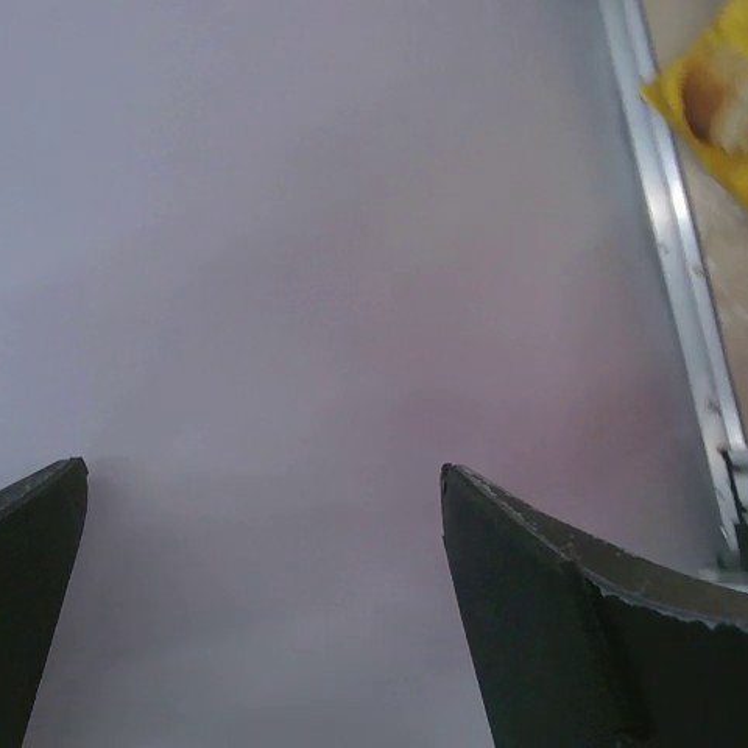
Input: For alignment with the yellow snack bag at (719, 94), what lateral step should the arm take?
Output: 25.8 cm to the right
Input: Is the gripper going to be short of the yellow snack bag at (719, 94) even after moving 60 cm in the direction it points? Return a boolean.
Output: False
